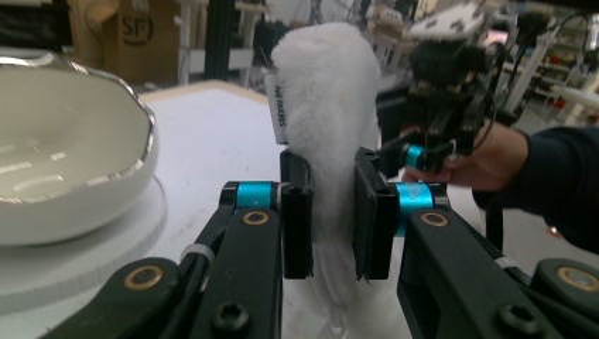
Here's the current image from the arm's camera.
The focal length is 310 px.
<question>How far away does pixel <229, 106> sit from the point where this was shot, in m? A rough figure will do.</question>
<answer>0.55 m</answer>
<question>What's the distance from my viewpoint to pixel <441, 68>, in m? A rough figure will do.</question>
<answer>0.23 m</answer>
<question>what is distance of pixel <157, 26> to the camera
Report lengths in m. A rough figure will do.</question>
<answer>2.43 m</answer>
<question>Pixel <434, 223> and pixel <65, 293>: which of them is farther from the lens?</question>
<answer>pixel <65, 293></answer>
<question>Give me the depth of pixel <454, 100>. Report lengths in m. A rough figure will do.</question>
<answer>0.24 m</answer>
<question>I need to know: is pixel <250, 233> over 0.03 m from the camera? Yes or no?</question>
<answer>yes</answer>
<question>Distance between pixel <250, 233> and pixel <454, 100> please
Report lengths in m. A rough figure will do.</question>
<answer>0.22 m</answer>
